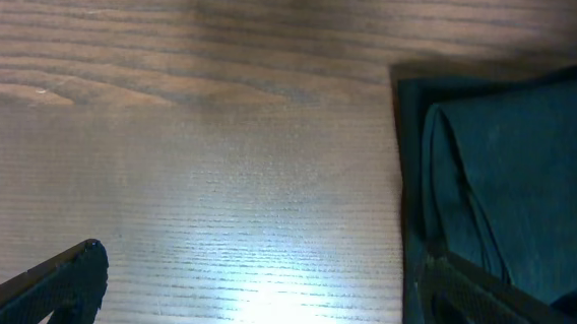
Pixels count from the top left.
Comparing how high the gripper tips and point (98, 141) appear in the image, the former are lower.
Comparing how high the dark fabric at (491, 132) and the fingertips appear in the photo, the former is higher.
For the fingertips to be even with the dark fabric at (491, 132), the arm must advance 0.108 meters.
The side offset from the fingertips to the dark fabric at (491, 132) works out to 0.140 meters to the right.
